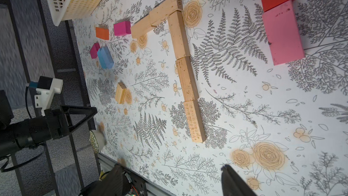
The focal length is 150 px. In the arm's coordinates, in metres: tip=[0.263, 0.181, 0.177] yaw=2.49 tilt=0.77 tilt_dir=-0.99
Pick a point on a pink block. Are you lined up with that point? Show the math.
Pink block: pixel (282, 35)
Going straight down, the gripper lands at: (249, 106)
Error right in the image ≈ 0.029 m
Error up in the image ≈ 0.091 m
Image right, in the arm's axes = (cos(yaw), sin(yaw)) = (cos(2.49), sin(2.49)) = (-0.795, 0.606)
Image up, in the arm's axes = (-sin(yaw), cos(yaw)) = (-0.606, -0.795)
Move = error right × image right + error up × image up = 0.029 × (-0.795, 0.606) + 0.091 × (-0.606, -0.795) = (-0.078, -0.055) m
Target = tip + move = (0.263, 0.181) + (-0.078, -0.055) = (0.185, 0.126) m
Length of the move = √((-0.078)² + (-0.055)²) = 0.095 m
Lined up (within 0.02 m)? 0.095 ≥ 0.02, so no
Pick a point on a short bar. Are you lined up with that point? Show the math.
Short bar: pixel (158, 18)
Going straight down, the gripper lands at: (249, 106)
Error right in the image ≈ -0.175 m
Error up in the image ≈ 0.133 m
Image right, in the arm's axes = (cos(yaw), sin(yaw)) = (cos(2.49), sin(2.49)) = (-0.795, 0.606)
Image up, in the arm's axes = (-sin(yaw), cos(yaw)) = (-0.606, -0.795)
Move = error right × image right + error up × image up = -0.175 × (-0.795, 0.606) + 0.133 × (-0.606, -0.795) = (0.059, -0.212) m
Target = tip + move = (0.263, 0.181) + (0.059, -0.212) = (0.322, -0.031) m
Length of the move = √(0.059² + (-0.212)²) = 0.220 m
Lined up (within 0.02 m)? 0.220 ≥ 0.02, so no
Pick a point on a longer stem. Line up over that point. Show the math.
Longer stem: pixel (186, 79)
Going straight down, the gripper lands at: (249, 106)
Error right in the image ≈ -0.105 m
Error up in the image ≈ 0.028 m
Image right, in the arm's axes = (cos(yaw), sin(yaw)) = (cos(2.49), sin(2.49)) = (-0.795, 0.606)
Image up, in the arm's axes = (-sin(yaw), cos(yaw)) = (-0.606, -0.795)
Move = error right × image right + error up × image up = -0.105 × (-0.795, 0.606) + 0.028 × (-0.606, -0.795) = (0.067, -0.086) m
Target = tip + move = (0.263, 0.181) + (0.067, -0.086) = (0.330, 0.095) m
Length of the move = √(0.067² + (-0.086)²) = 0.109 m
Lined up before the move (within 0.02 m)? 0.109 ≥ 0.02, so no
